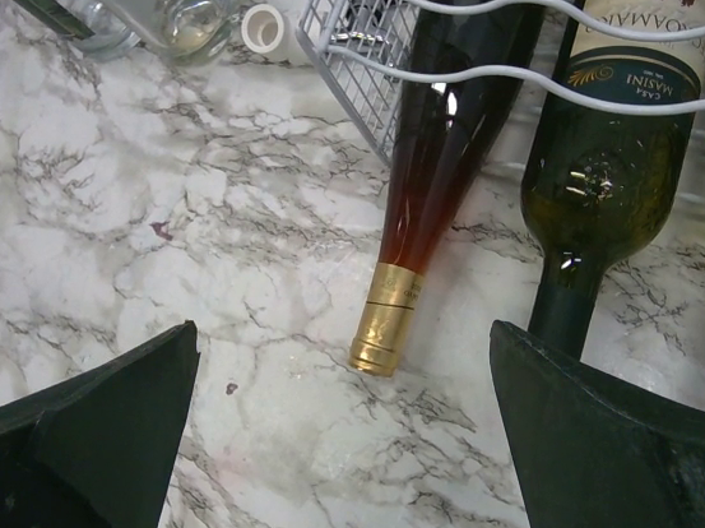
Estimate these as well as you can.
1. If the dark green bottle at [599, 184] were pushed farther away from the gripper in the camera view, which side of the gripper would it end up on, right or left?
Right
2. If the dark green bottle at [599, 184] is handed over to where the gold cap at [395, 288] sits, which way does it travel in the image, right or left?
Left
